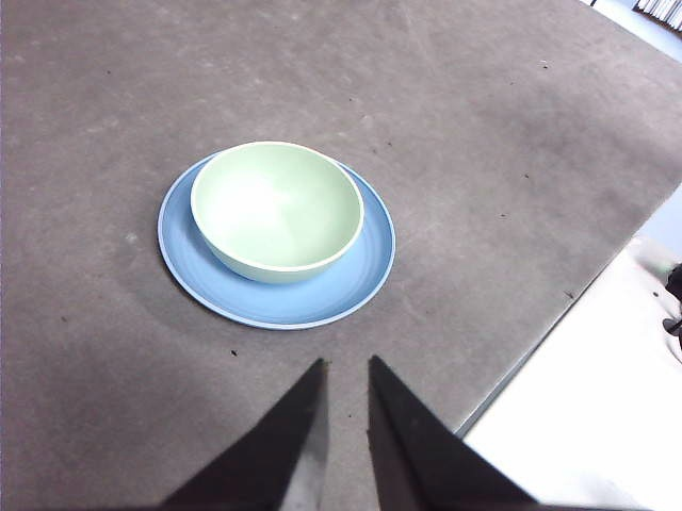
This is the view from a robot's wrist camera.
Prompt: What's the camera depth reading for pixel (640, 56)? Report lengths in cm.
Response: 82.0

Prompt: What's the camera depth reading for pixel (599, 44)? Report lengths in cm.
Response: 81.4

Prompt: What's the camera depth reading for pixel (411, 65)? Report lengths in cm.
Response: 65.5

Prompt: What's the camera depth reading for pixel (312, 158)? Report lengths in cm.
Response: 44.2

Prompt: What's the camera depth reading for pixel (571, 462)? Report lengths in cm.
Response: 37.0

Prompt: What's the camera depth reading for pixel (261, 477)? Report lengths in cm.
Response: 7.3

Prompt: camera to pixel (116, 291) distance pls
Report lengths in cm.
Response: 37.5

